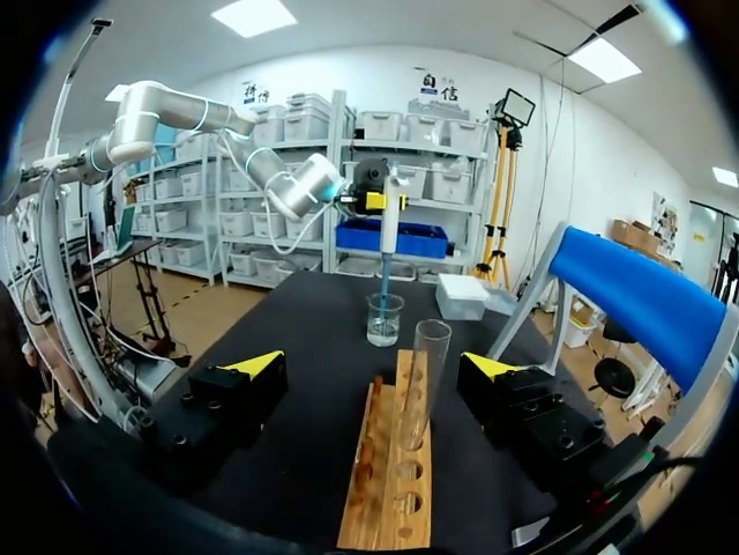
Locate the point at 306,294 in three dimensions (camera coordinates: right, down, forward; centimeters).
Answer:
(-17.6, 6.2, 61.5)

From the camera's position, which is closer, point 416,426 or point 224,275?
point 416,426

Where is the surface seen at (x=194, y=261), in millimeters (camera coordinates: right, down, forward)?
(-2164, -99, 2349)

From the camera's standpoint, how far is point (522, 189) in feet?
6.673

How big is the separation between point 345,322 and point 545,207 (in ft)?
8.389

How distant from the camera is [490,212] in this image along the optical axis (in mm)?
1726

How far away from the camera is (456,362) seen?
0.396m

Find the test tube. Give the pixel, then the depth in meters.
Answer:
(426, 369), 0.131 meters

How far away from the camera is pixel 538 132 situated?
180.1 centimetres

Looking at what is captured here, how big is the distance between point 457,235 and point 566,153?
166.4cm

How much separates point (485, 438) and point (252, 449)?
295 millimetres

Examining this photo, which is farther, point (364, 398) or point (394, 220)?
point (394, 220)

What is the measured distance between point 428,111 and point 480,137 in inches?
27.93

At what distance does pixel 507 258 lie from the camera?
2.289 meters

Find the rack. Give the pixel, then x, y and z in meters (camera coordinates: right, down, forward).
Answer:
(397, 464), at (0.019, 0.155, 0.148)

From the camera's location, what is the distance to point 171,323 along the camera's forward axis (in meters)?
1.474

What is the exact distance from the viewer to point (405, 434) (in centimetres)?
15.7

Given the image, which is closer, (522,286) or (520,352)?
(520,352)

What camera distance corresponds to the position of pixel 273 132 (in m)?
1.676
